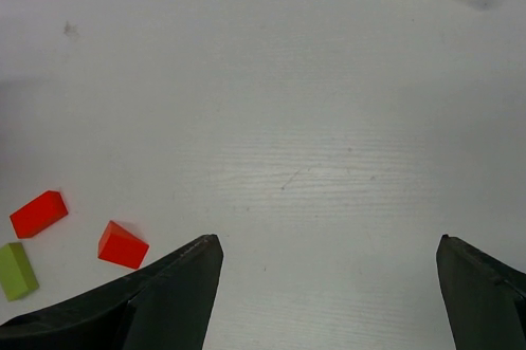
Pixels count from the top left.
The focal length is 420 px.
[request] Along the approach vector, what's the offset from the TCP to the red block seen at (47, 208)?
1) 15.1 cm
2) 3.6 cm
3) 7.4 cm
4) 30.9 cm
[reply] 1
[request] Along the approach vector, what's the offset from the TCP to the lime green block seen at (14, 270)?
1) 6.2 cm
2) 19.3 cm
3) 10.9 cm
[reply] 3
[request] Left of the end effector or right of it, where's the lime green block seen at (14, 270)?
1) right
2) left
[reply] 2
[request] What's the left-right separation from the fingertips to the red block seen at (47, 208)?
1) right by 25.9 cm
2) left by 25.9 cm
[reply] 2
